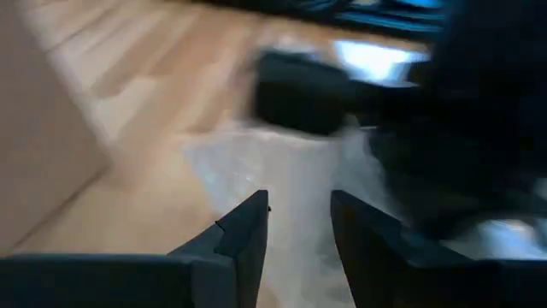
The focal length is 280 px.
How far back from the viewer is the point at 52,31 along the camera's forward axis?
0.436 m

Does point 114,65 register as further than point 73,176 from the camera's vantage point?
Yes

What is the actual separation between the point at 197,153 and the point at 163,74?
0.162m

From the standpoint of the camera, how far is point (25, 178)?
192mm

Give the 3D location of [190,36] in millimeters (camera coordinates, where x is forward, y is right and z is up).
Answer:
(454, -141, 198)

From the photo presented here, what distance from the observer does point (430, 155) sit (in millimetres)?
117

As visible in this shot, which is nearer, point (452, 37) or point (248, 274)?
point (248, 274)

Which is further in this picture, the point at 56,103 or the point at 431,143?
the point at 56,103

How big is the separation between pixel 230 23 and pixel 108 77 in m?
0.227

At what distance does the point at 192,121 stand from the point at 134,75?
13.1cm

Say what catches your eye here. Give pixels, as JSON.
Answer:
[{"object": "wrap", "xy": [282, 171]}]

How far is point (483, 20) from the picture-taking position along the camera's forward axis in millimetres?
94

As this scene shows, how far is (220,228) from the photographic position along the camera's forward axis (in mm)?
74

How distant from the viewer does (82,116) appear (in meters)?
0.224

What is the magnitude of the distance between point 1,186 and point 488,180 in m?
0.274

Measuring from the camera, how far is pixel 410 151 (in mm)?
118

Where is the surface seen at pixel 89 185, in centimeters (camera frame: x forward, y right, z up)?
(25.5, -17.4, -2.7)

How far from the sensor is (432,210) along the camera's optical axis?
12.6 cm
